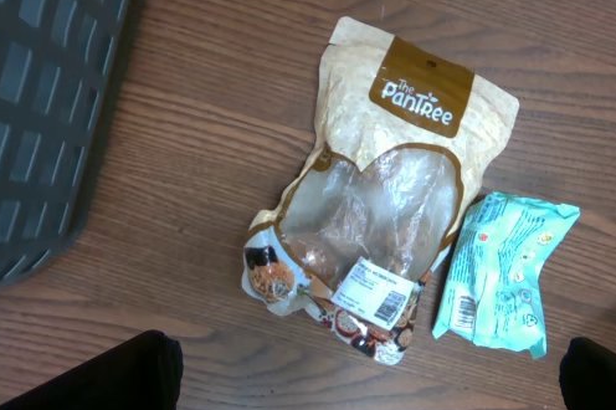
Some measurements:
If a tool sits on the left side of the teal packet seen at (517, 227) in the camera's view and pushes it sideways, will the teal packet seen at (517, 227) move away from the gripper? Yes
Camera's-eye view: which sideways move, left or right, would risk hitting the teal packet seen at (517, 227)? Right
